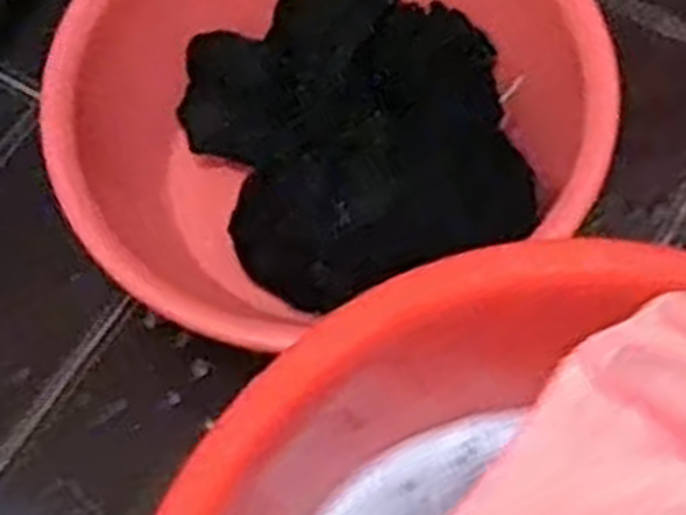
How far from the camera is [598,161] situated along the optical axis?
69.6 centimetres

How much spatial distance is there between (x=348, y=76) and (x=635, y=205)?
24.2cm

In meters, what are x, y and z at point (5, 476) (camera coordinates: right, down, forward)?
(-0.219, 0.141, 0.761)

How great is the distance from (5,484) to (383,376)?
0.29 metres

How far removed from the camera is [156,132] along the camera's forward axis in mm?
808

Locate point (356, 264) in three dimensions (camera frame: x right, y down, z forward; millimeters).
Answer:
(9, 4, 727)

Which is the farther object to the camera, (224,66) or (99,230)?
(224,66)

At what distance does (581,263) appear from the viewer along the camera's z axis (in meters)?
0.48

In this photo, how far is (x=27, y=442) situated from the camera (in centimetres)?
77.1

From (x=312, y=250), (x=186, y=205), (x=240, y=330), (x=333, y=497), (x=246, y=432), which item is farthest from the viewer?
(x=186, y=205)

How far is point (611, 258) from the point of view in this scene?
1.563ft

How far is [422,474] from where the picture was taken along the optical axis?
23.60 inches

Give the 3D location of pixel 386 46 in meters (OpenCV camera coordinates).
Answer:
(0.029, -0.142, 0.761)

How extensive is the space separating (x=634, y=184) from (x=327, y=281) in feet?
0.89

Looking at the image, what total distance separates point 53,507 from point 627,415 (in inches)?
18.18

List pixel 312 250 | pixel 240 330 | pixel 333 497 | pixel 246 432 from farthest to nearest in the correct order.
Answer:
pixel 312 250 > pixel 240 330 > pixel 333 497 > pixel 246 432

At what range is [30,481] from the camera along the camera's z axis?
76.4 centimetres

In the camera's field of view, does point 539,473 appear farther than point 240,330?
No

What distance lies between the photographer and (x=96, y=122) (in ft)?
2.57

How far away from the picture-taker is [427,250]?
2.372ft

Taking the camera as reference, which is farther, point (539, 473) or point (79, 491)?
point (79, 491)

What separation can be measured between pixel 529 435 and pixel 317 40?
41.8cm

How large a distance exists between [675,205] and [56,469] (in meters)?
0.47
